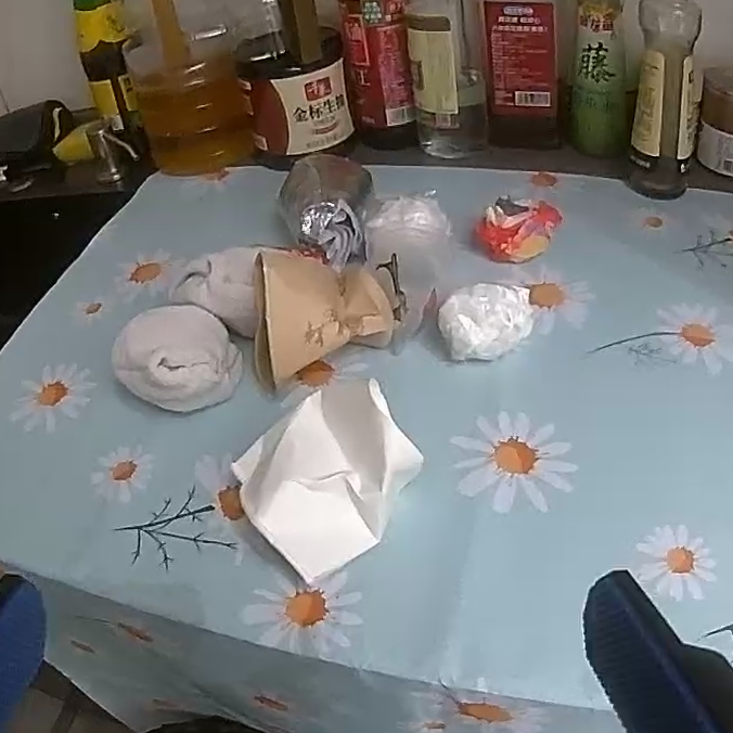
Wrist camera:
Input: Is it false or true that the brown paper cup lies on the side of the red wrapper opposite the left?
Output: False.
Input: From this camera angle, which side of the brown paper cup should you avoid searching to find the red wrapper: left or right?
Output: Left.
